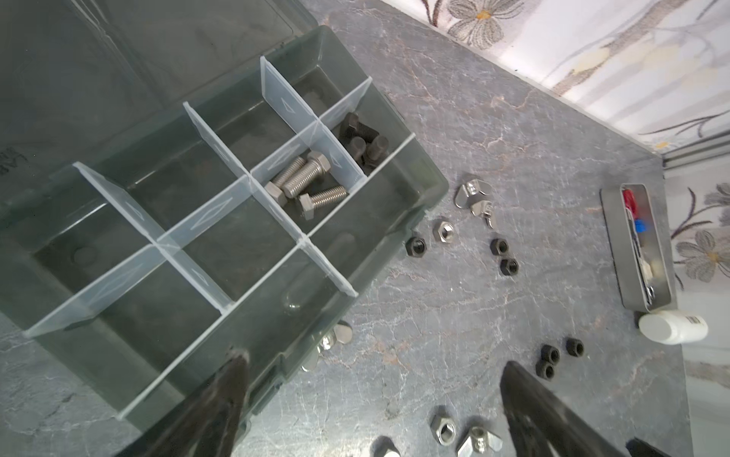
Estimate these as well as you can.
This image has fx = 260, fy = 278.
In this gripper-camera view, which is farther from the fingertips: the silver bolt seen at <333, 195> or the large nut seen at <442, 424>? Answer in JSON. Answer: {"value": "large nut"}
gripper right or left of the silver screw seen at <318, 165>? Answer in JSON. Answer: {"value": "right"}
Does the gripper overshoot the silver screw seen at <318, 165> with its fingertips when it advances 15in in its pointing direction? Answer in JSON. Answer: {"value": true}
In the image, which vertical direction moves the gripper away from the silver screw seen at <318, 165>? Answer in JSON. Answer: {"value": "down"}
